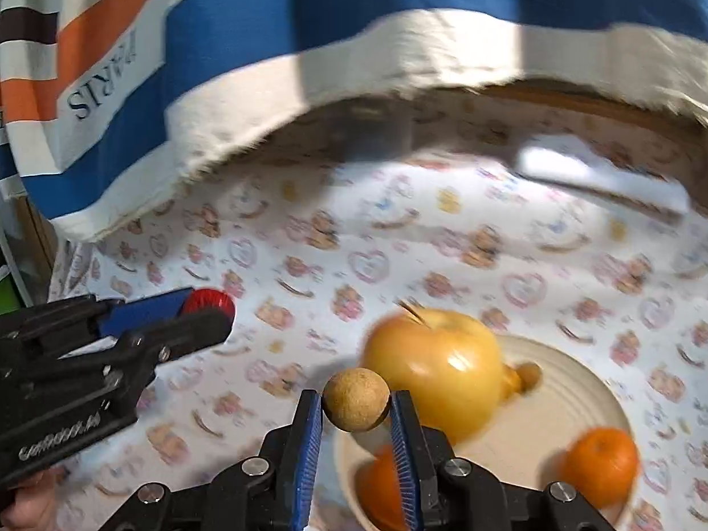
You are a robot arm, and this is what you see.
Jaw opening for the small tan round fruit seen at column 357, row 394?
Answer: 2.3 centimeters
Pick the farther one: the cream plate or the small tan round fruit seen at column 357, row 394.
Answer: the cream plate
Along the viewing direction, how far away is the large apple?
Answer: 17.8 centimeters
